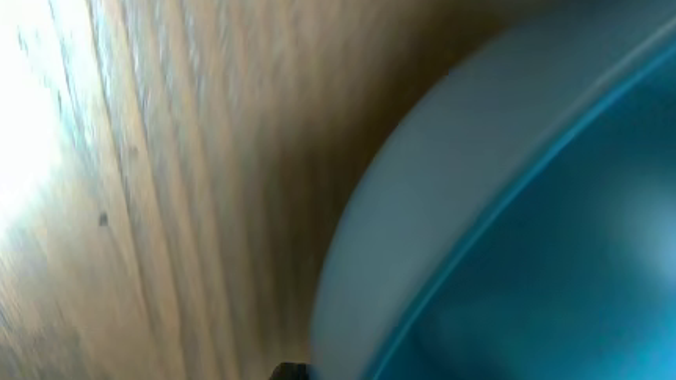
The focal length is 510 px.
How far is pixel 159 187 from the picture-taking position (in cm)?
12.5

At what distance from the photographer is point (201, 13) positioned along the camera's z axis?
11.4 cm

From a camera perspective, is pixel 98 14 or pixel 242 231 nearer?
pixel 98 14

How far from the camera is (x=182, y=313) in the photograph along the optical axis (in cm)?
14.0

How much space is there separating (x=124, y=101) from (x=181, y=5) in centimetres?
2.5

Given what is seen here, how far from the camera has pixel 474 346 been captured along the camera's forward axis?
0.135 m

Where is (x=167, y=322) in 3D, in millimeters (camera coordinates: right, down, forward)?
(-48, 37, 139)

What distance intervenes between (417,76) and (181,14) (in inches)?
2.35

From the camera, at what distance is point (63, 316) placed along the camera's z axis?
0.131 metres

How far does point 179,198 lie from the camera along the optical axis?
0.128 meters

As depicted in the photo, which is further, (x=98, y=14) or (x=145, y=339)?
(x=145, y=339)

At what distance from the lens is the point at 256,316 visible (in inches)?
5.77

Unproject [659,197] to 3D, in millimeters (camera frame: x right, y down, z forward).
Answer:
(79, 2, 130)

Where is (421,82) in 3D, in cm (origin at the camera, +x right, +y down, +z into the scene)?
(2.1, -2.7, 13.4)

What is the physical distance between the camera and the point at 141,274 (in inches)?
5.21

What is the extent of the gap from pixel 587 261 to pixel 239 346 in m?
0.098

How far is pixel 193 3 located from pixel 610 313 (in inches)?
5.17

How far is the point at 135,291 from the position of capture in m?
0.134

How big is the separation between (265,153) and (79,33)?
0.050 metres

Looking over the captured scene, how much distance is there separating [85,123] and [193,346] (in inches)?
2.75
